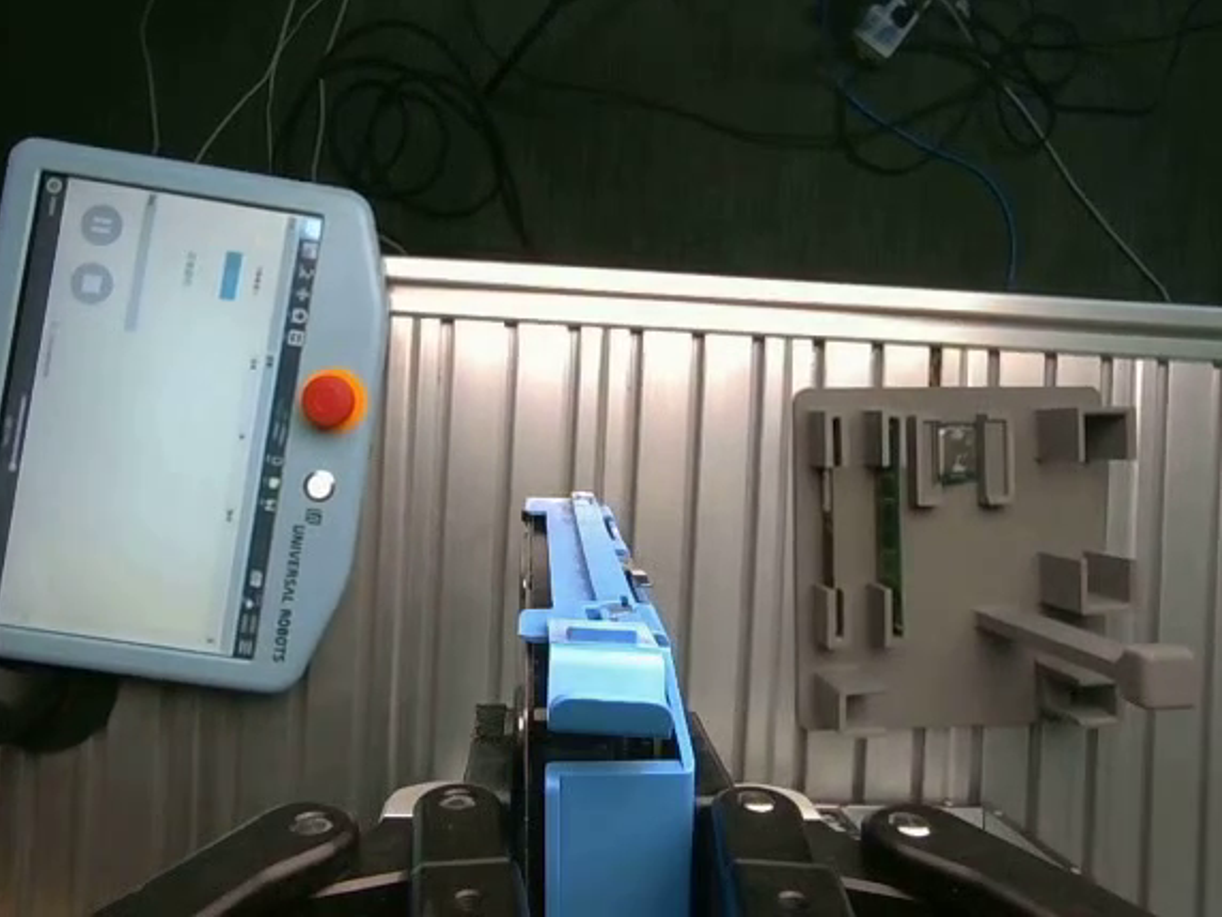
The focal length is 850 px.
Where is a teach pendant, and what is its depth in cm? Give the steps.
Pixel: (157, 428)
Opposite edges: (127, 673), (213, 167)
Apparent size = √((213 − 127)² + (673 − 167)²) = 513 px
Physical size ≈ 29.5 cm
Depth = focal length × physical size ÷ apparent size = 850 × 29.5 ÷ 513 = 48.9 cm
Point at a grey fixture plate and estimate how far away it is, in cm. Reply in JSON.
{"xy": [966, 556], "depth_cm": 53.9}
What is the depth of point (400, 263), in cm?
52.7
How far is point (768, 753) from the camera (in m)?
0.54
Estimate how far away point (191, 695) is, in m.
0.51
